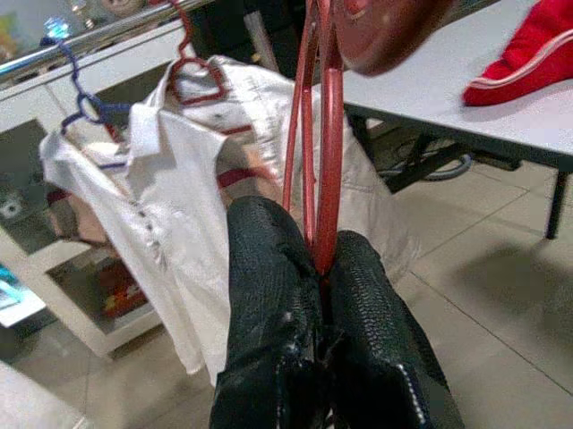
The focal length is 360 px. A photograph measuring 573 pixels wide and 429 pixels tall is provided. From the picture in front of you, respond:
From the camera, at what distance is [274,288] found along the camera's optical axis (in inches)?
2.44

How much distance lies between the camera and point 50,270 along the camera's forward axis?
1.045 meters

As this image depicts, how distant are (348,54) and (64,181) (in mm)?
602

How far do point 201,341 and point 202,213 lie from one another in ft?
0.975

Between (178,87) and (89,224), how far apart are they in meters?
0.276

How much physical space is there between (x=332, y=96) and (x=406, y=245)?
2.064ft

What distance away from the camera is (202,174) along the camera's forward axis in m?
0.447

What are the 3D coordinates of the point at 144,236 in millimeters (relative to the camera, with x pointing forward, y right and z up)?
(561, -215, -37)

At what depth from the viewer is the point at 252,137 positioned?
49.3 cm

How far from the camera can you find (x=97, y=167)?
1.695 feet

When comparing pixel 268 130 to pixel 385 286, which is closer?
pixel 385 286

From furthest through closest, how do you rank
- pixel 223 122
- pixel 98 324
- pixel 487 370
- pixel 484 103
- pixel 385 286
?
pixel 98 324
pixel 487 370
pixel 223 122
pixel 484 103
pixel 385 286

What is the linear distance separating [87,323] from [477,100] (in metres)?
1.190

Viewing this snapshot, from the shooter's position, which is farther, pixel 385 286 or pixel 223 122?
pixel 223 122

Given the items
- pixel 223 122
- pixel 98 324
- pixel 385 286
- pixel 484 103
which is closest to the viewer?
pixel 385 286

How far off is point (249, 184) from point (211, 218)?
0.087 metres

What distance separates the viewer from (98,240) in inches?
24.17

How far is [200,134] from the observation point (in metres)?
0.414

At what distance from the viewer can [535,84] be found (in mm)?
370

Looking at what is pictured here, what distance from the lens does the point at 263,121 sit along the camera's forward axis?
0.465 metres

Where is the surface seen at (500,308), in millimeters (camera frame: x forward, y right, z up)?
(934, 557, -248)

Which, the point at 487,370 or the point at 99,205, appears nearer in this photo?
the point at 99,205

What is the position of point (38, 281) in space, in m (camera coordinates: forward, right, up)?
(1.005, -0.677, -0.192)
